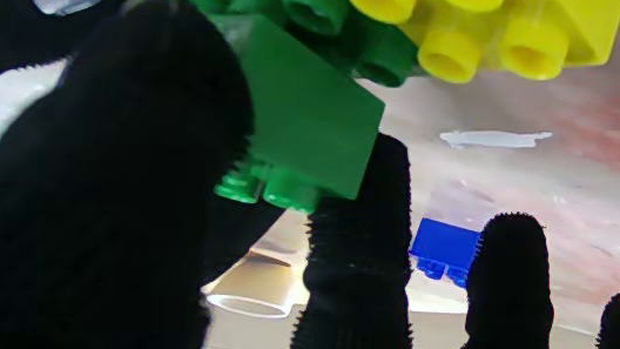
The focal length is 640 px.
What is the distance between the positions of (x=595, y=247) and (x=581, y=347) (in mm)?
235

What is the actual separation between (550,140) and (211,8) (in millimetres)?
99

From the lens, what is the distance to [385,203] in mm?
132

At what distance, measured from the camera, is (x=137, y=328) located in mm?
65

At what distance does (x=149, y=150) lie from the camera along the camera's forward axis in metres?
0.073

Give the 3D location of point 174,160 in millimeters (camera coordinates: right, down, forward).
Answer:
(-14, -1, 74)

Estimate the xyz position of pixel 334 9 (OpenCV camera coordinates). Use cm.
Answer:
(0.4, -2.5, 10.3)

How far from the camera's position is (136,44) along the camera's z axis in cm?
8.2

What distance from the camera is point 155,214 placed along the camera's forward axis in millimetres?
70

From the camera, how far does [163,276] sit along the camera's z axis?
0.223 feet

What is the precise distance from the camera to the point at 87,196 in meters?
0.067

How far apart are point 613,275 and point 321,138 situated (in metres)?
0.225

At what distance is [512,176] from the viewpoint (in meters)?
0.210

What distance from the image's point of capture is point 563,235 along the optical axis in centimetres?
25.4

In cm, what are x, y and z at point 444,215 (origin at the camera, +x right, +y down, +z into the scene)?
(6.2, 1.9, 28.7)
